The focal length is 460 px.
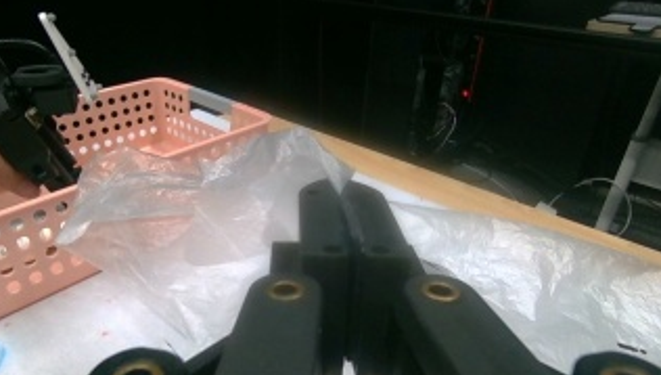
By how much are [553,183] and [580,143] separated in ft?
0.60

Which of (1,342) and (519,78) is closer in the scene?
(1,342)

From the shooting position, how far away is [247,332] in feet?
0.20

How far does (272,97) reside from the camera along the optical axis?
161.3 centimetres

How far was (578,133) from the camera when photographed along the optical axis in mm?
1675

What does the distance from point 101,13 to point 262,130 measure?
0.90 m

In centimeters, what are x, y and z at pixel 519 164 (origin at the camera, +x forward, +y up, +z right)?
(191.3, 9.2, 76.8)

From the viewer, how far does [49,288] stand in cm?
31.8

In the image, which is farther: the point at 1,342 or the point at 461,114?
the point at 461,114

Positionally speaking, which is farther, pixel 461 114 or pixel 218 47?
pixel 461 114

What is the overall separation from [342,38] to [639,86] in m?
0.95

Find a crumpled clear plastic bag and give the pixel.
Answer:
(203, 214)

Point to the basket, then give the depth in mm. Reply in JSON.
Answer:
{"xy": [15, 246], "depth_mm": 289}

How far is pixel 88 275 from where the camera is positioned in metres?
0.34

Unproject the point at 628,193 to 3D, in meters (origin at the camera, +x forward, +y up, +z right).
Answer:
(1.585, -0.023, 0.994)

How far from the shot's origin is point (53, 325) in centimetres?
29.7

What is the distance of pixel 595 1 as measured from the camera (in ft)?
5.68

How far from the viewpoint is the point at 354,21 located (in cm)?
160.6

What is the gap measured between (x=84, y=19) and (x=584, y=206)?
1.67 meters
